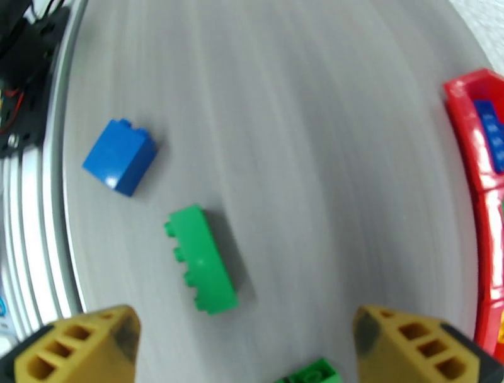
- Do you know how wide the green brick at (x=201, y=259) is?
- 2.1 centimetres
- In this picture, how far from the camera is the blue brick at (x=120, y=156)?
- 14.7 centimetres
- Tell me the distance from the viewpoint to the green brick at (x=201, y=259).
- 14.5 centimetres
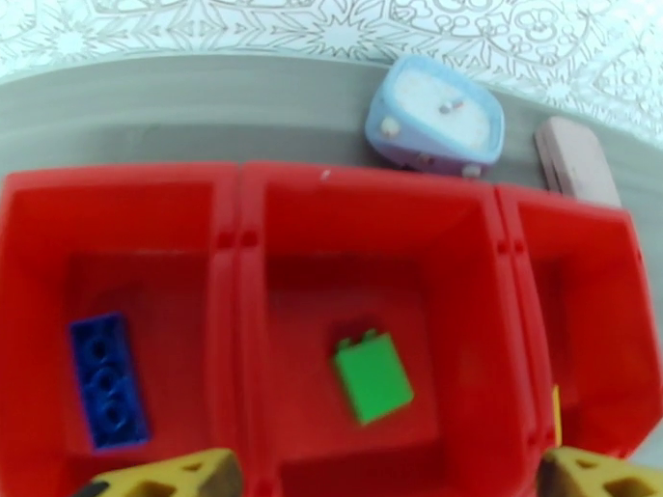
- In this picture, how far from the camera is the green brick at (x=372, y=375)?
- 20.4 centimetres
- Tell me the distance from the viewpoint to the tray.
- 14.6 centimetres
